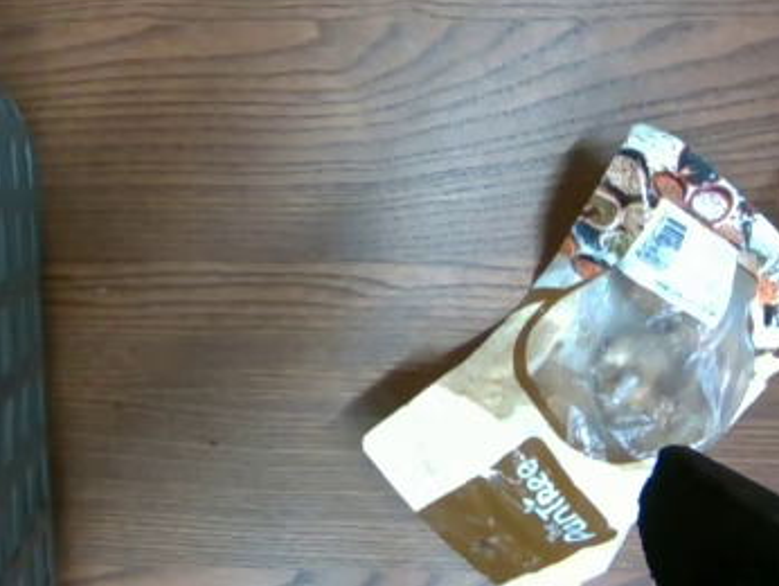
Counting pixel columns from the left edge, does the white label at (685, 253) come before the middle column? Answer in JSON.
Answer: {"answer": "no"}
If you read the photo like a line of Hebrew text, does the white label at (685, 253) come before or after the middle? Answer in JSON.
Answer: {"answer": "before"}
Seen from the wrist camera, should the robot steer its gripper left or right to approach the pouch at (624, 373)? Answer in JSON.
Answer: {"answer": "right"}
